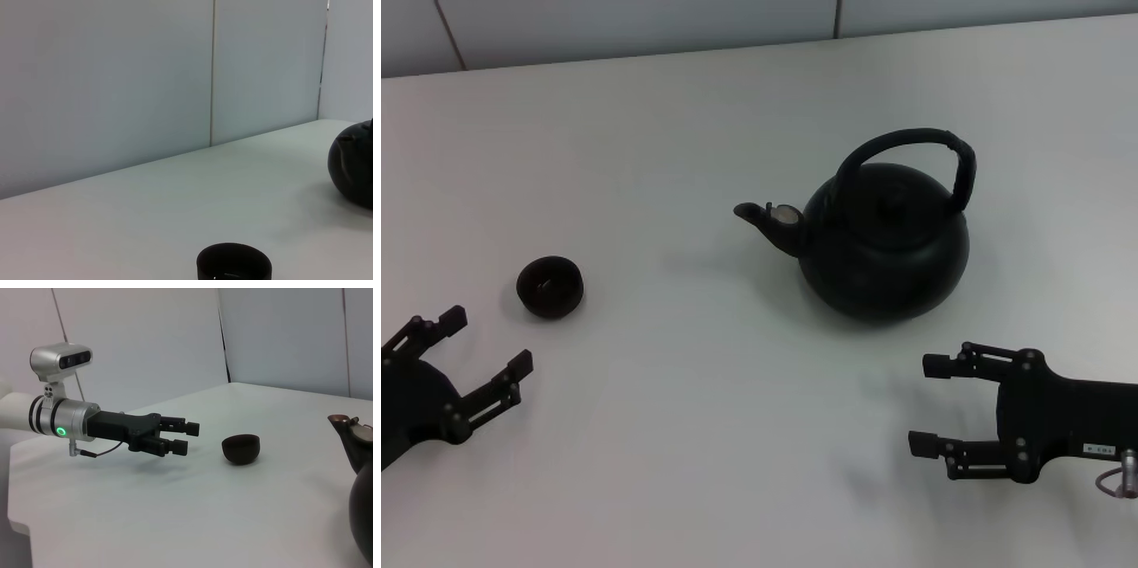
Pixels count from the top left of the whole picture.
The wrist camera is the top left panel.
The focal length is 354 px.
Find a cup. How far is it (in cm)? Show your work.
Pixel: (233, 264)
Edge pixels: (196, 261), (270, 261)
Apparent size = 270 - 196 = 74 px
Physical size ≈ 5.2 cm
Distance = focal length × physical size / apparent size = 354 × 5.2 / 74 = 24.9 cm
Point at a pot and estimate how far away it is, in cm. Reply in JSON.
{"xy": [355, 169], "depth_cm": 36.1}
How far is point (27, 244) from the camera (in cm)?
32.9
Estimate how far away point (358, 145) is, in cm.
36.3
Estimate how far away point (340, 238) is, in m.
0.337
